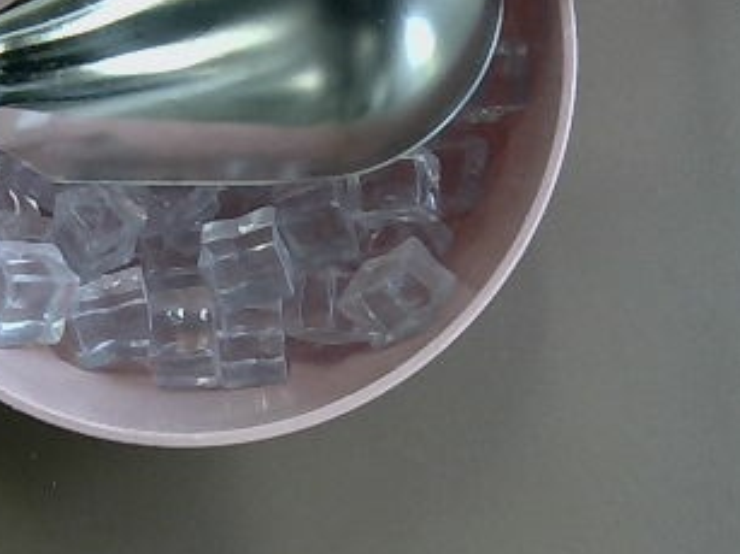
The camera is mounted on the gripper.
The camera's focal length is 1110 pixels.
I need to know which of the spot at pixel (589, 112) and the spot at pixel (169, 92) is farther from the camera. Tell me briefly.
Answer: It would be the spot at pixel (589, 112).
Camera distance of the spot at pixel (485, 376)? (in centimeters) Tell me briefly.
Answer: It's roughly 38.2cm from the lens.
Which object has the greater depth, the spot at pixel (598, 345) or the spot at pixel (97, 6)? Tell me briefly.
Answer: The spot at pixel (598, 345).
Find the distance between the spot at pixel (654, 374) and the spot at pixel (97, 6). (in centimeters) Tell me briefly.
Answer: That's roughly 21.7cm.
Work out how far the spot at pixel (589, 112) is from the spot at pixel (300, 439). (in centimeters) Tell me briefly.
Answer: 15.0cm or so.
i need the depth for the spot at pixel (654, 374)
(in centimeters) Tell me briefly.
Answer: That's 38.3cm.
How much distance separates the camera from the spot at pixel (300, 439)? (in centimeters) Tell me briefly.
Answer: About 37.8cm.
